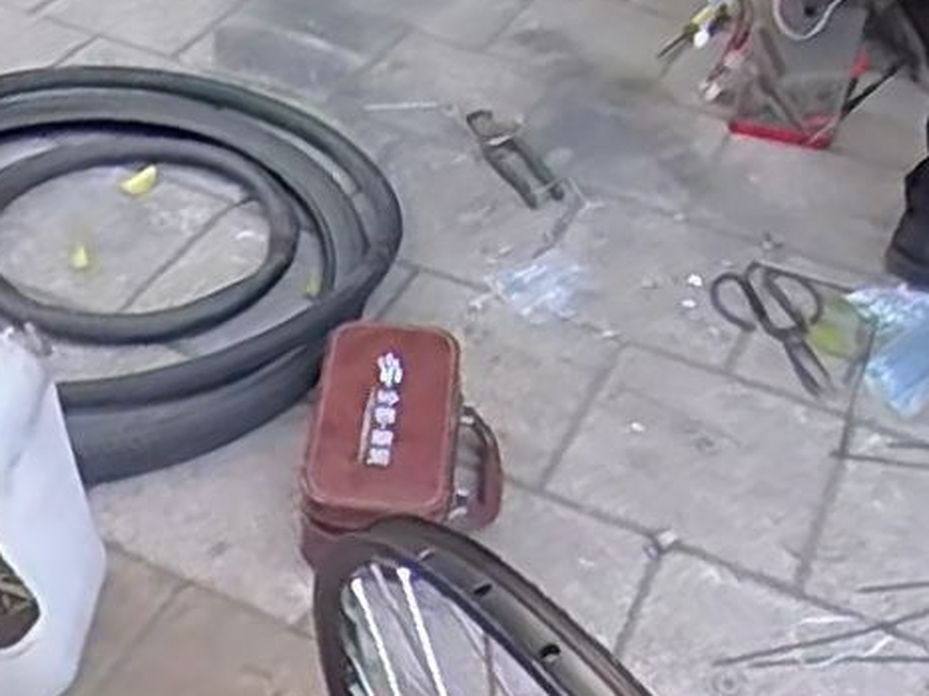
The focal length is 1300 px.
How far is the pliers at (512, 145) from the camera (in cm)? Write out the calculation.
Edge pixels: (478, 109), (552, 201)
Real span across the view ≈ 14.9 cm
Span in the image = √((552 - 478)² + (201 - 109)²) = 118 px
Depth = focal length × real span / span in the image = 1300 × 14.9 / 118 = 164.2 cm
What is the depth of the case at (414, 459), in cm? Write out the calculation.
Edge pixels: (351, 322), (351, 531)
Real span across the view ≈ 19.3 cm
Span in the image = 531 - 322 = 209 px
Depth = focal length × real span / span in the image = 1300 × 19.3 / 209 = 120.0 cm
